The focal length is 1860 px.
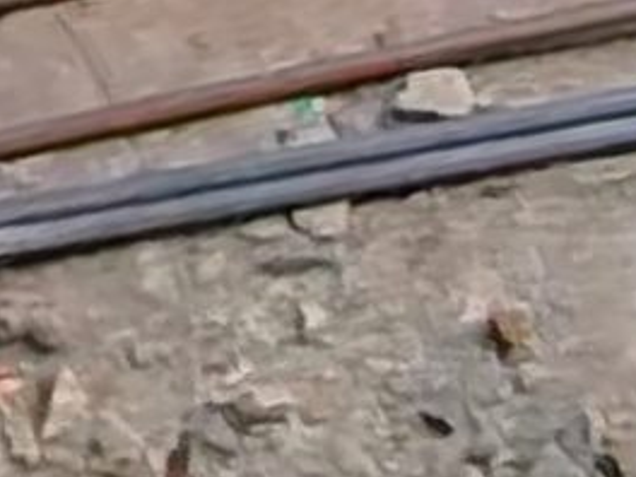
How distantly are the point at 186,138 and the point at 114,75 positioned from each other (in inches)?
1.46

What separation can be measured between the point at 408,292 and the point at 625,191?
0.072 m

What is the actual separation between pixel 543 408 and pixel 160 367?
0.375 ft

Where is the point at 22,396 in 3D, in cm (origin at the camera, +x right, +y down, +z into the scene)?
(-8.7, 4.7, 55.9)

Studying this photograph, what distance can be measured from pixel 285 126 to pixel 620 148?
0.335 ft

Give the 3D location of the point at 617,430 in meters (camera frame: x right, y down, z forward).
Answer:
(0.087, 0.056, 0.538)

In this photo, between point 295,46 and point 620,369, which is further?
point 295,46

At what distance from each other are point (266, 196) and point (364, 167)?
0.031 metres

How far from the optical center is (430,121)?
1.863ft

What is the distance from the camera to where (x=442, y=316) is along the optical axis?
55.2 centimetres

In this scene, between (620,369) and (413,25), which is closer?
(620,369)

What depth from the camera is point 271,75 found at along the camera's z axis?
0.586 meters

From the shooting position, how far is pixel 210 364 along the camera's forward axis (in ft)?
1.826

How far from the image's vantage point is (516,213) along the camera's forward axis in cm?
55.6

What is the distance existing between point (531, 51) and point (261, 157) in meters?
0.090

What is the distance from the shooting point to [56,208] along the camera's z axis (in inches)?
22.49

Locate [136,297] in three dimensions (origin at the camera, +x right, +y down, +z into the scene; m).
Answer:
(-0.054, 0.018, 0.565)

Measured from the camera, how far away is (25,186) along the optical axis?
57.3 cm

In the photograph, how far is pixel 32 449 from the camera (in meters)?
0.552

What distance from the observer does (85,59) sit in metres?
0.596
